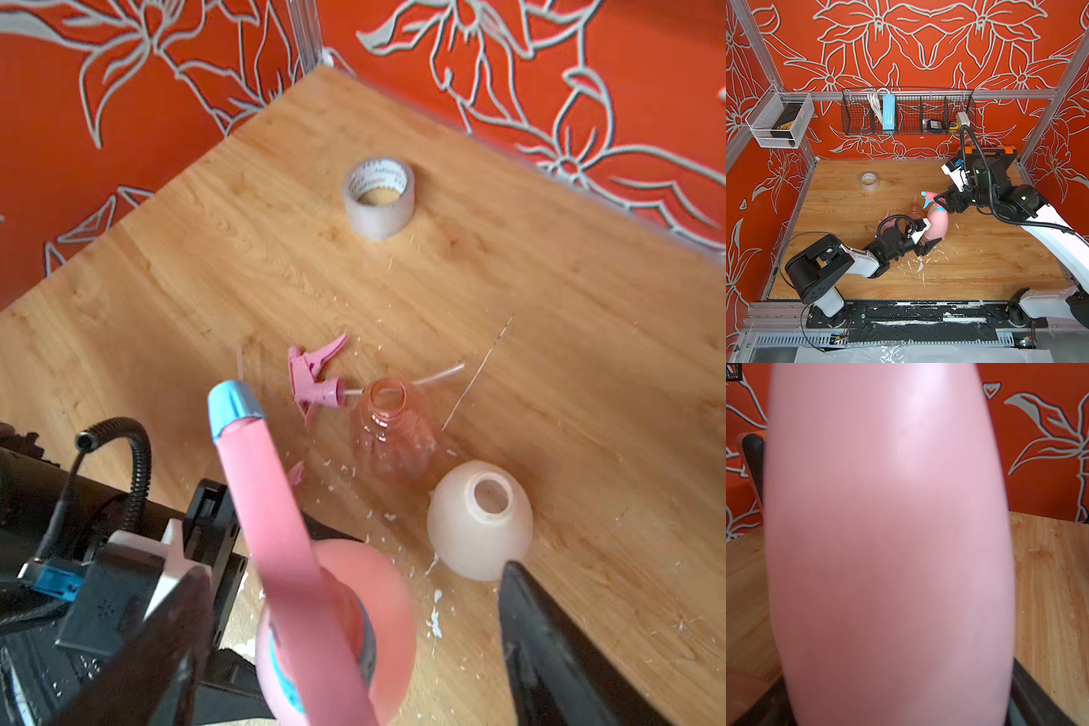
[request] What's the along-axis gap between the gripper tips and the all-pink nozzle at (313,380)?
Options: 13 inches | 27 inches | 6 inches | 57 inches
[reply] 13 inches
[request] What's the along-axis gap between the gripper tips and the cream bottle at (479,519)?
Options: 5 inches | 3 inches
[reply] 5 inches
[request] Gripper aimed at the pink-and-blue nozzle at (272,514), within 2 inches?
Options: Yes | No
[reply] Yes
[request] Must the jaws be moved left so they line up with the cream bottle at (479,519)?
Options: No | Yes
[reply] No
[request] Report the depth value at the pink-and-blue nozzle at (272,514).
Options: 13 inches | 9 inches | 4 inches | 6 inches
[reply] 4 inches
